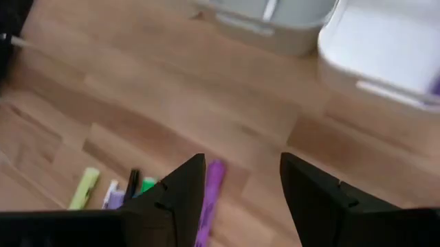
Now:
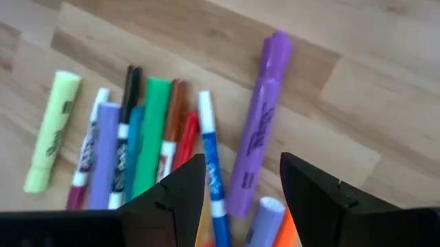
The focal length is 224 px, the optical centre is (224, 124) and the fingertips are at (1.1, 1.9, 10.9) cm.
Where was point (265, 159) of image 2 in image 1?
[211, 233]
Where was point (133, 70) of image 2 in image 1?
[134, 170]
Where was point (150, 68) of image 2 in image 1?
[145, 169]
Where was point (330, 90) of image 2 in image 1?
[247, 192]
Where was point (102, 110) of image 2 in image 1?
[113, 196]
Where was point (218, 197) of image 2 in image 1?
out of view
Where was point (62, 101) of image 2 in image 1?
[87, 187]
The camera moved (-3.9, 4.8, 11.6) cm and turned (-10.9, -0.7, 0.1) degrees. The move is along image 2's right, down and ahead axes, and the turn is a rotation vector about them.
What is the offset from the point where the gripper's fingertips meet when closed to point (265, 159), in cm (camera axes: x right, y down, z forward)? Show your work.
Same point in image 1: (211, 233)
Lens distortion: small
With the camera's turn undone = (211, 233) rotated by (10.9, 0.7, -0.1) degrees = (215, 184)
Disparity in x = 215 − 265 = -50 px
Pixels from centre = 215 − 224 = -9 px
Depth = (focal length × move right − pixels from centre × move ahead) / disparity = (224 × (-3.9) − (-9) × 11.6) / (-50) = (-873.6 − (-104.4)) / (-50) = -769.2 / (-50) = 15.4 cm
Right of the camera = (x − centre x) × depth / focal length = (265 − 224) × 15.4 / 224 = 2.8 cm
Down from the camera = (y − centre y) × depth / focal length = (159 − 124) × 15.4 / 224 = 2.4 cm
Offset = (right, down, depth) − fingertips = (2.8, 2.4, 15.4) − (1.1, 1.9, 10.9) = (1.7, 0.5, 4.5) cm
If I closed now, would that point be between the fingertips? no
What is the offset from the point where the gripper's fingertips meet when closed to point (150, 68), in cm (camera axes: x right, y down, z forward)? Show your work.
Same point in image 1: (145, 169)
Lens distortion: small
With the camera's turn undone = (145, 169) rotated by (10.9, 0.7, -0.1) degrees = (150, 126)
Disparity in y = 126 − 68 = 58 px
Pixels from centre = 126 − 124 = 2 px
Depth = (focal length × move down − pixels from centre × move ahead) / disparity = (224 × 4.8 − 2 × 11.6) / 58 = (1075.2 − 23.2) / 58 = 1052 / 58 = 18.1 cm
Right of the camera = (x − centre x) × depth / focal length = (150 − 224) × 18.1 / 224 = -6.0 cm
Down from the camera = (y − centre y) × depth / focal length = (68 − 124) × 18.1 / 224 = -4.5 cm
Offset = (right, down, depth) − fingertips = (-6.0, -4.5, 18.1) − (1.1, 1.9, 10.9) = (-7.1, -6.4, 7.2) cm
If I closed now, would that point be between the fingertips? no
